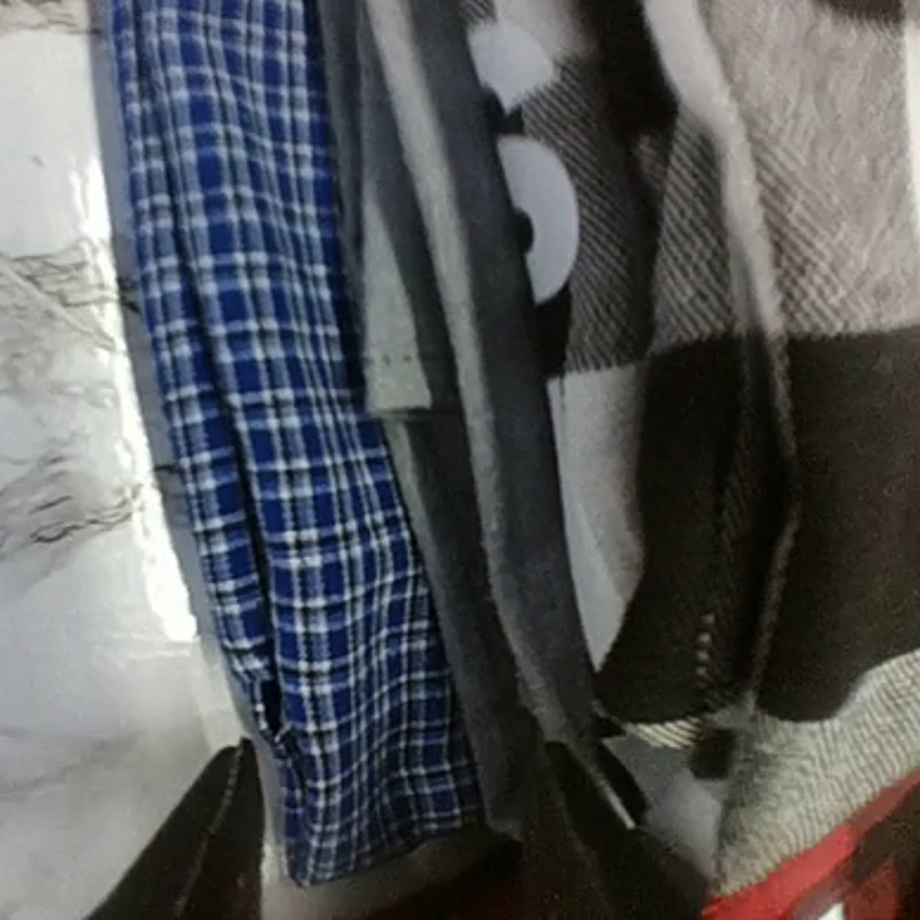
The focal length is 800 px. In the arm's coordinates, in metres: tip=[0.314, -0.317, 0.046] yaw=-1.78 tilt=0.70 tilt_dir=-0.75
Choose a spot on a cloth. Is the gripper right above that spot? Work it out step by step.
Cloth: pixel (461, 349)
Going straight down, the gripper lands at: (361, 758)
Error right in the picture ≈ 0.008 m
Error up in the picture ≈ 0.056 m
Picture right, in the arm's axes = (cos(yaw), sin(yaw)) = (cos(-1.78), sin(-1.78)) = (-0.208, -0.978)
Picture up, in the arm's axes = (-sin(yaw), cos(yaw)) = (0.978, -0.208)
Move = error right × picture right + error up × picture up = 0.008 × (-0.208, -0.978) + 0.056 × (0.978, -0.208) = (0.053, -0.019) m
Target = tip + move = (0.314, -0.317) + (0.053, -0.019) = (0.367, -0.336) m
Length of the move = √(0.053² + (-0.019)²) = 0.056 m
Lined up (within 0.02 m)? 0.056 ≥ 0.02, so no
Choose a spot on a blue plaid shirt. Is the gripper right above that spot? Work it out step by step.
Blue plaid shirt: pixel (299, 518)
Going straight down, the gripper lands at: (361, 758)
Error right in the picture ≈ -0.009 m
Error up in the picture ≈ 0.035 m
Picture right, in the arm's axes = (cos(yaw), sin(yaw)) = (cos(-1.78), sin(-1.78)) = (-0.208, -0.978)
Picture up, in the arm's axes = (-sin(yaw), cos(yaw)) = (0.978, -0.208)
Move = error right × picture right + error up × picture up = -0.009 × (-0.208, -0.978) + 0.035 × (0.978, -0.208) = (0.036, 0.002) m
Target = tip + move = (0.314, -0.317) + (0.036, 0.002) = (0.350, -0.315) m
Length of the move = √(0.036² + 0.002²) = 0.036 m
Lined up (within 0.02 m)? 0.036 ≥ 0.02, so no
